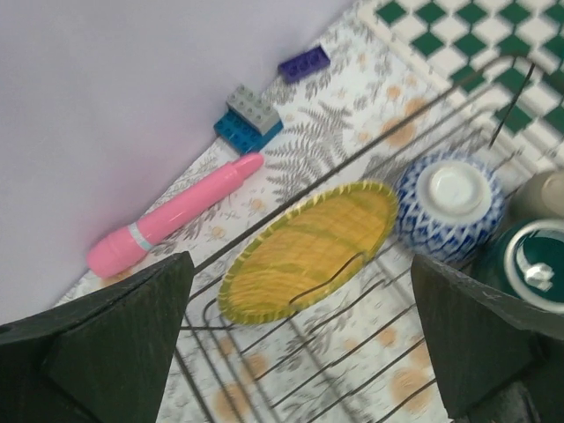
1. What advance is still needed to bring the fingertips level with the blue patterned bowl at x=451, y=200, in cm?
It's 15.0 centimetres.
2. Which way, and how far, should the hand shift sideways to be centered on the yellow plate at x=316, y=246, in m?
Best guess: 0.013 metres right.
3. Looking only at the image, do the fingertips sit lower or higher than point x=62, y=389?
In the image, the fingertips appear higher than point x=62, y=389.
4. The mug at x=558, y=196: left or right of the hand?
Going by the photo, right.
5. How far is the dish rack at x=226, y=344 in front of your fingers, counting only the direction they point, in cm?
About 7.6 centimetres along the axis.
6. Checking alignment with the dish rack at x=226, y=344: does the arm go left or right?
Confirmed: left.
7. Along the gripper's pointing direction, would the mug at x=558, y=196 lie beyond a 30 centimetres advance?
no
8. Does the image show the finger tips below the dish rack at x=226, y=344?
No.
